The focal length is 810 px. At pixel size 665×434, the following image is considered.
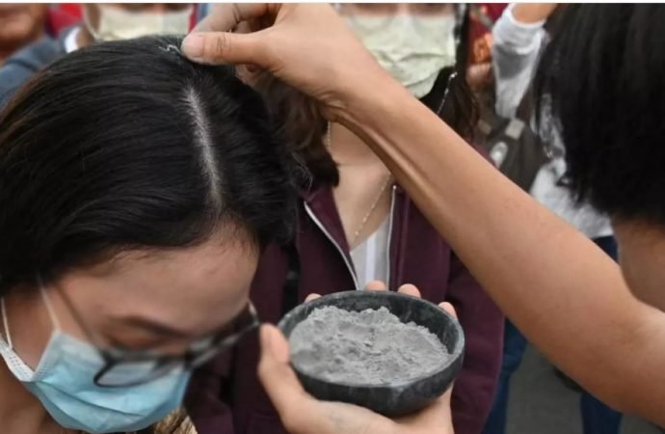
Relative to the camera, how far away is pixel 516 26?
1.36m

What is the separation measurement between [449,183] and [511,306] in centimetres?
13

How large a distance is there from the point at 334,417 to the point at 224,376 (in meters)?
0.14

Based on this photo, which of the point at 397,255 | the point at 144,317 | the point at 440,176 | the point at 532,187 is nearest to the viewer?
the point at 144,317

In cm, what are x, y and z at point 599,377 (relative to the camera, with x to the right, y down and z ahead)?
(26, 15, 78)

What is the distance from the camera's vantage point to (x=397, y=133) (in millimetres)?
739

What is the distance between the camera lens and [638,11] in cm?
53

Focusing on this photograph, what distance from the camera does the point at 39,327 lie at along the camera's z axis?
658 millimetres

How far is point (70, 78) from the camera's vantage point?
24.7 inches

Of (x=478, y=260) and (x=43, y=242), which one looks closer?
(x=43, y=242)

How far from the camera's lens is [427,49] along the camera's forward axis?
1124mm

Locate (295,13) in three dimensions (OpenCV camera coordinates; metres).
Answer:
(-0.03, -0.18, 0.71)

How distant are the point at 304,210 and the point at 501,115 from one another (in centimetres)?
62

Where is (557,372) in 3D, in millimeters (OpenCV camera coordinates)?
(381, 264, 1372)

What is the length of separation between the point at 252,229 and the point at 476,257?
0.70 feet

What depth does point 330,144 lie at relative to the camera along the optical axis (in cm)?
94

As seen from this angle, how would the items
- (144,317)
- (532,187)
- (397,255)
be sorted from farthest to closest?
(532,187)
(397,255)
(144,317)

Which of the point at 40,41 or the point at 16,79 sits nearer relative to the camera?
the point at 16,79

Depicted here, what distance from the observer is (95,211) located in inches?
23.8

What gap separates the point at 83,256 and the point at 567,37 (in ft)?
1.29

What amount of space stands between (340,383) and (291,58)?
296mm

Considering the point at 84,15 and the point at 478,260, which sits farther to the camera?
the point at 84,15

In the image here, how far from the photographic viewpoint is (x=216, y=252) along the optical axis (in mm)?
639
